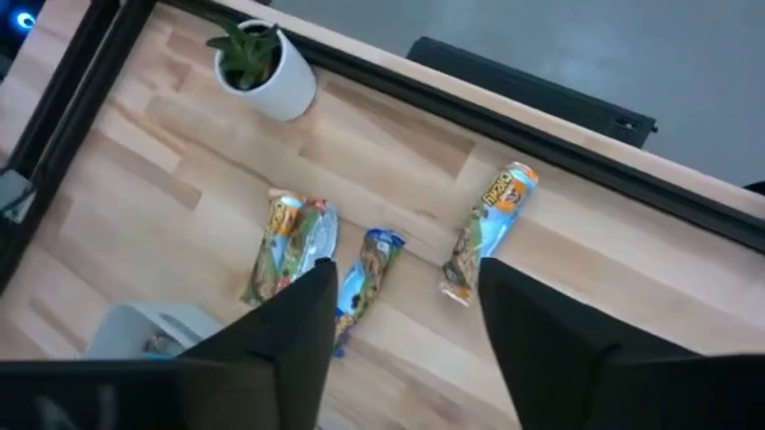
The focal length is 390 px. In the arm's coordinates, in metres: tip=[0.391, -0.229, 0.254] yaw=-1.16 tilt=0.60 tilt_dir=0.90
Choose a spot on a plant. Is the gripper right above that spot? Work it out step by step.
Plant: pixel (245, 47)
Going straight down, the gripper lands at: (479, 278)
Error right in the image ≈ -0.192 m
Error up in the image ≈ 0.206 m
Image right, in the arm's axes = (cos(yaw), sin(yaw)) = (cos(-1.16), sin(-1.16)) = (0.399, -0.917)
Image up, in the arm's axes = (-sin(yaw), cos(yaw)) = (0.917, 0.399)
Move = error right · image right + error up · image up = -0.192 · (0.399, -0.917) + 0.206 · (0.917, 0.399) = (0.112, 0.258) m
Target = tip + move = (0.391, -0.229) + (0.112, 0.258) = (0.503, 0.029) m
Distance to move = √(0.112² + 0.258²) = 0.281 m
Lined up (within 0.02 m)? 0.281 ≥ 0.02, so no
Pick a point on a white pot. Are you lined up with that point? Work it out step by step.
White pot: pixel (282, 97)
Going straight down, the gripper lands at: (479, 278)
Error right in the image ≈ -0.177 m
Error up in the image ≈ 0.174 m
Image right, in the arm's axes = (cos(yaw), sin(yaw)) = (cos(-1.16), sin(-1.16)) = (0.399, -0.917)
Image up, in the arm's axes = (-sin(yaw), cos(yaw)) = (0.917, 0.399)
Move = error right · image right + error up · image up = -0.177 · (0.399, -0.917) + 0.174 · (0.917, 0.399) = (0.089, 0.232) m
Target = tip + move = (0.391, -0.229) + (0.089, 0.232) = (0.480, 0.003) m
Distance to move = √(0.089² + 0.232²) = 0.248 m
Lined up (within 0.02 m)? 0.248 ≥ 0.02, so no
